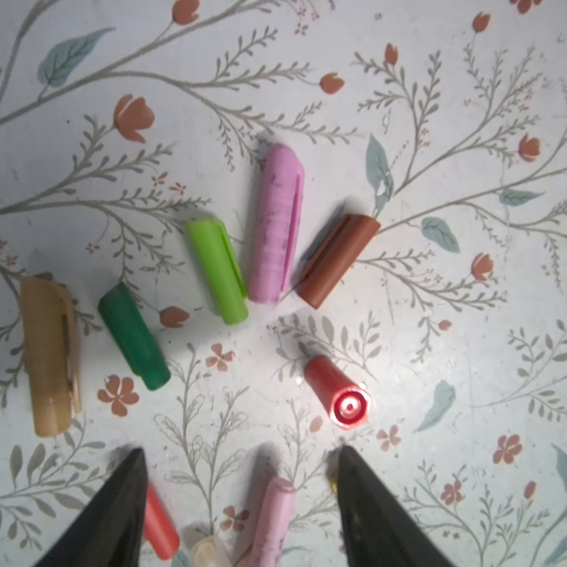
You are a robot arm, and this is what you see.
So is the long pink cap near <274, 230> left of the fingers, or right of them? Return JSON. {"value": "right"}
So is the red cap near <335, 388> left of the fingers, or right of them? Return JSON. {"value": "right"}
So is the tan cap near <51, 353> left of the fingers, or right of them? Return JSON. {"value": "left"}
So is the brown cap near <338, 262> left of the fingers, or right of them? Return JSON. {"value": "right"}
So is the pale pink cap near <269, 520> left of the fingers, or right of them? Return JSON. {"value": "right"}
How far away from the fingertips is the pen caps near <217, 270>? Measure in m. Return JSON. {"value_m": 0.065}
